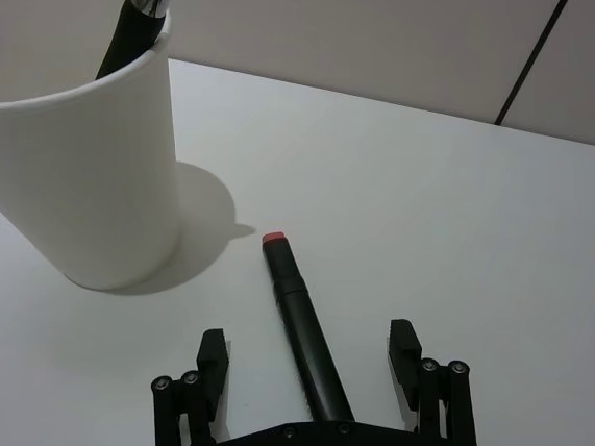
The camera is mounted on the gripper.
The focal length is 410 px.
The distance between the lens and the pen at column 286, row 280 is 0.194 metres.
The distance from the camera to point column 63, row 206 comes out to 0.139 metres.
For point column 251, row 266 versus point column 13, row 49, the deeper object is point column 251, row 266.
Measured from the camera, the closer of point column 25, row 246 and point column 510, row 17 is point column 25, row 246.
Depth comparison of point column 541, row 306 and point column 215, row 165: the farther is point column 215, row 165.
